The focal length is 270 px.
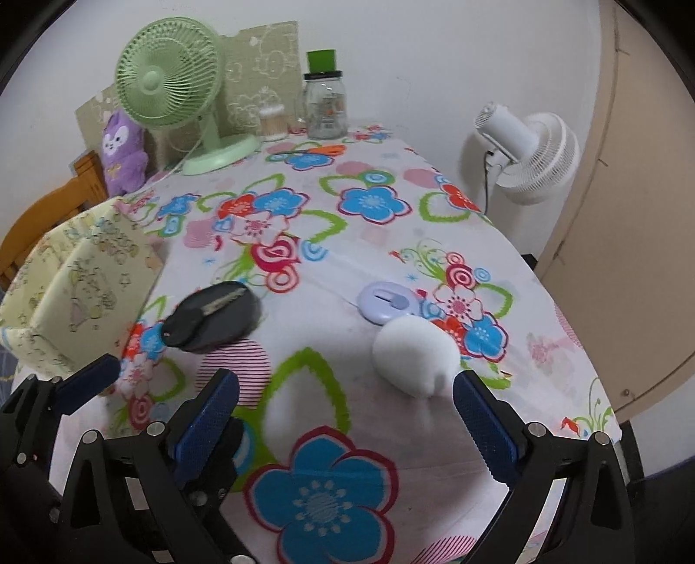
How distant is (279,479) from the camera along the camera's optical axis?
121 mm

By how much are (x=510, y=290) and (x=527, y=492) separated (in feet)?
0.631

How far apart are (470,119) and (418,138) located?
0.175 metres

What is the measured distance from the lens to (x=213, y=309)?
176 mm

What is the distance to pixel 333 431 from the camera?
0.139 metres

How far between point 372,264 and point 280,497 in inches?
7.27

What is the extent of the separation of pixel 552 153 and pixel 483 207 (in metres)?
0.429

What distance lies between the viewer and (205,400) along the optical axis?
0.082 meters

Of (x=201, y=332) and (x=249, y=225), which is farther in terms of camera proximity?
(x=249, y=225)

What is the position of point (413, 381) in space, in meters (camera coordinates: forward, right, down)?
(0.141, 0.038, 0.047)

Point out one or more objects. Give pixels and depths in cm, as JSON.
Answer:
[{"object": "floral tablecloth", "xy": [382, 269], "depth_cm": 21.7}, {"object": "dark oval tray", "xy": [217, 317], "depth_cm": 17.3}, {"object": "white fan", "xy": [537, 159], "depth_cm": 43.9}]

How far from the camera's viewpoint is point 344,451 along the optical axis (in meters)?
0.131

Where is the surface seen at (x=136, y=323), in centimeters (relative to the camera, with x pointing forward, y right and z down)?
(19.5, -19.7, 2.4)

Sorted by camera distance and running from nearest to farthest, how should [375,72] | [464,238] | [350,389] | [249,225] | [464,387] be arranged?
[464,387], [350,389], [464,238], [249,225], [375,72]

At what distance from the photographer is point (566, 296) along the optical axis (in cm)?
93.4

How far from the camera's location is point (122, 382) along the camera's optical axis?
0.156 meters

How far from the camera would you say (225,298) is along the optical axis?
0.600 feet

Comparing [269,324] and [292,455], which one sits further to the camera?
[269,324]
